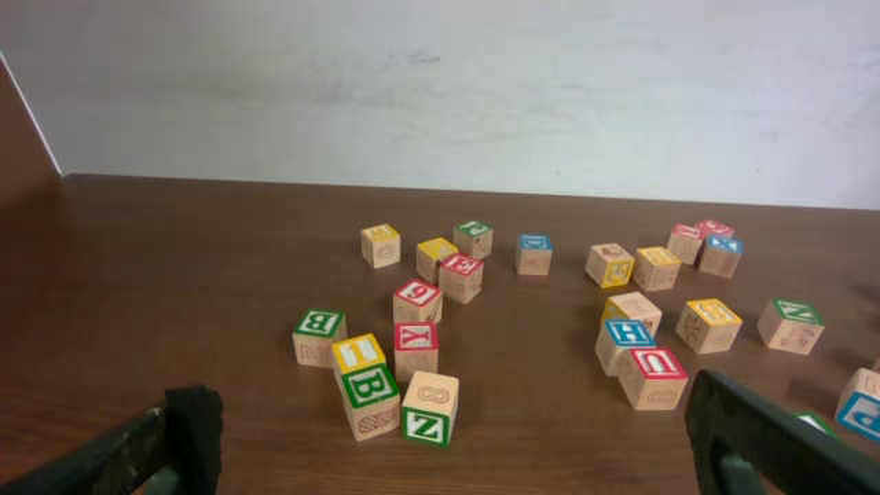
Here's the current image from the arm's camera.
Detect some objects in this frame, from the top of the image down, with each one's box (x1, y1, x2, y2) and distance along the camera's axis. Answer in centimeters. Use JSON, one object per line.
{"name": "wooden alphabet block", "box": [454, 220, 494, 260], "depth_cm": 45.3}
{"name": "wooden alphabet block", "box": [694, 220, 734, 238], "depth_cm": 48.6}
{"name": "wooden alphabet block", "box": [362, 224, 400, 268], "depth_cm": 44.2}
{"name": "wooden alphabet block", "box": [667, 224, 704, 265], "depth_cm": 46.8}
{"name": "wooden alphabet block", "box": [516, 234, 553, 275], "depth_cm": 43.7}
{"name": "wooden alphabet block", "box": [698, 235, 742, 278], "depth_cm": 45.1}
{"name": "wooden alphabet block", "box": [417, 238, 458, 285], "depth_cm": 42.2}
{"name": "wooden alphabet block", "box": [586, 243, 634, 289], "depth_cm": 42.2}
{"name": "wooden alphabet block", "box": [632, 246, 681, 292], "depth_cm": 41.7}
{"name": "wooden alphabet block", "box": [439, 254, 484, 304], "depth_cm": 39.5}
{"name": "wooden alphabet block", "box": [393, 279, 443, 323], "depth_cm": 35.7}
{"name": "wooden alphabet block", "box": [601, 292, 661, 337], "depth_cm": 36.1}
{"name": "wooden alphabet block", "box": [758, 298, 825, 355], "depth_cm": 35.4}
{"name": "wooden alphabet block", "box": [675, 298, 742, 353], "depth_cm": 34.5}
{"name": "wooden alphabet block", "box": [293, 309, 346, 368], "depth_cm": 31.8}
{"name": "wooden alphabet block", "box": [595, 319, 656, 377], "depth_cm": 32.9}
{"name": "wooden alphabet block", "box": [395, 322, 439, 381], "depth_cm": 31.3}
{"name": "wooden alphabet block", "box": [619, 348, 689, 410], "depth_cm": 29.5}
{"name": "wooden alphabet block", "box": [403, 371, 459, 447], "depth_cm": 27.1}

